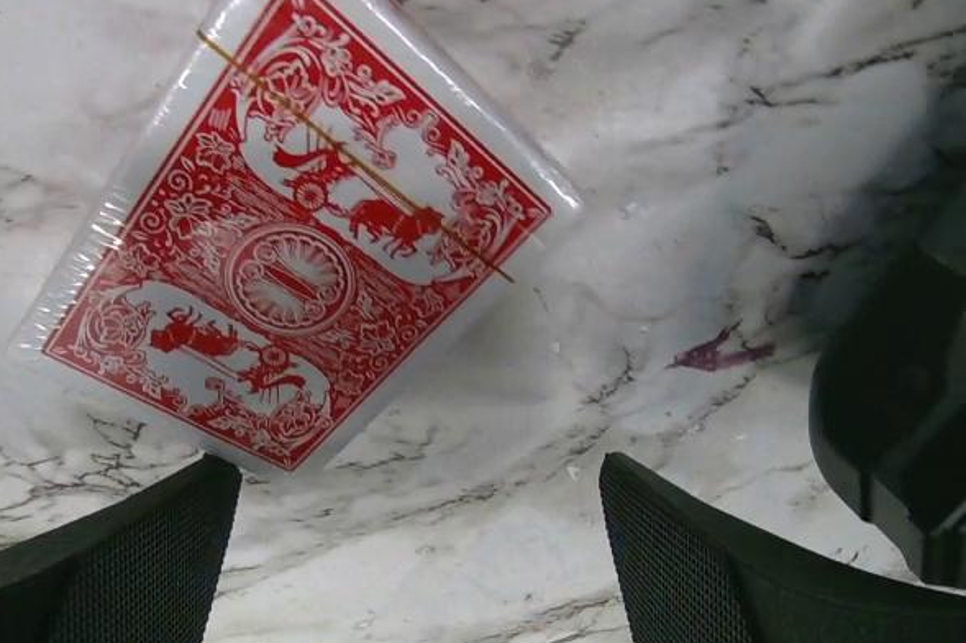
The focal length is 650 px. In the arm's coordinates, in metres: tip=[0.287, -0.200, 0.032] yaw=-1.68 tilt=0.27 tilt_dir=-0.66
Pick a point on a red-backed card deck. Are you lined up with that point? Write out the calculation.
Red-backed card deck: at (318, 209)
Where the gripper would land: (409, 417)
Offset right in the image ≈ -0.015 m
Offset up in the image ≈ 0.064 m
Image right, in the arm's axes = (cos(yaw), sin(yaw)) = (cos(-1.68), sin(-1.68)) = (-0.109, -0.994)
Image up, in the arm's axes = (-sin(yaw), cos(yaw)) = (0.994, -0.109)
Move = offset right * image right + offset up * image up = -0.015 * (-0.109, -0.994) + 0.064 * (0.994, -0.109) = (0.065, 0.008) m
Goal = tip + move = (0.287, -0.200) + (0.065, 0.008) = (0.352, -0.192) m
Distance to move = sqrt(0.065^2 + 0.008^2) = 0.065 m
Lined up (within 0.02 m)? 0.065 >= 0.02, so no
